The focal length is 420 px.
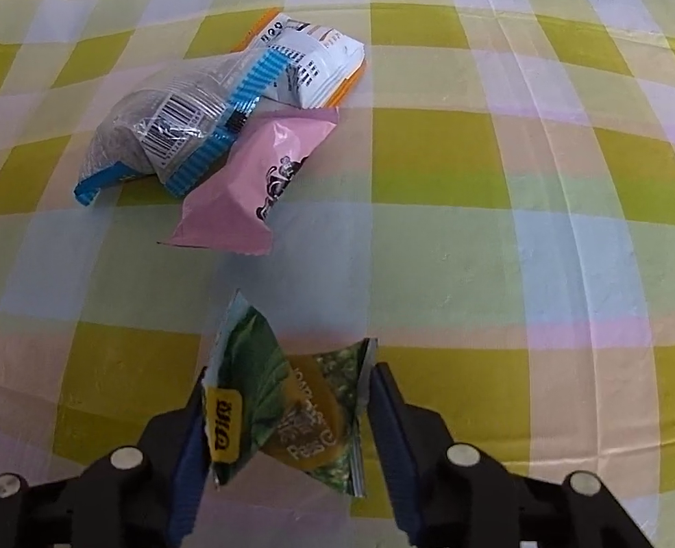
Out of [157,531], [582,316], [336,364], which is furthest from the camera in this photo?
[582,316]

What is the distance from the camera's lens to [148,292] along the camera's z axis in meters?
0.151

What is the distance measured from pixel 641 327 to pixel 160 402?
7.09 inches

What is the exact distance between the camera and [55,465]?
12.2 centimetres

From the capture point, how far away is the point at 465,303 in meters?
0.141

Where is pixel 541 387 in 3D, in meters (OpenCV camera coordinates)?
(0.069, 0.037, 0.126)

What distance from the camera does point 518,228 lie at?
0.153 metres

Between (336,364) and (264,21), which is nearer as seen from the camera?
(336,364)

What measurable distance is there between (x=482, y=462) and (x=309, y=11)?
10.41 inches

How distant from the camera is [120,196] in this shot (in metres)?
0.174

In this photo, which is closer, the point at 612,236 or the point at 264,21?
the point at 612,236

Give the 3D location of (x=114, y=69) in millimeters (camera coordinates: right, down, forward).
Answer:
(-145, -137, 228)

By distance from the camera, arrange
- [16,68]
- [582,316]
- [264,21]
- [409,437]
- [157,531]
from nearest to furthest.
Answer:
1. [157,531]
2. [409,437]
3. [582,316]
4. [264,21]
5. [16,68]

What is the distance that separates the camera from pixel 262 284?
15.0 centimetres

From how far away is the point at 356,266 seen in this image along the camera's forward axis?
151 millimetres

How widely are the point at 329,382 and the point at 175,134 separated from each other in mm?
108

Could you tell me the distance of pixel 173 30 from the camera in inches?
9.44

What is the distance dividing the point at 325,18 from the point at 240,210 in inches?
6.74

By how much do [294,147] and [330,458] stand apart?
0.113 metres

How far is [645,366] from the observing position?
0.409 ft

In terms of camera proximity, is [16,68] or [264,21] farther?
[16,68]

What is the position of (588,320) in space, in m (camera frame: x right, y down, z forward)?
(0.093, 0.017, 0.135)

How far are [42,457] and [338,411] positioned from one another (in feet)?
0.391
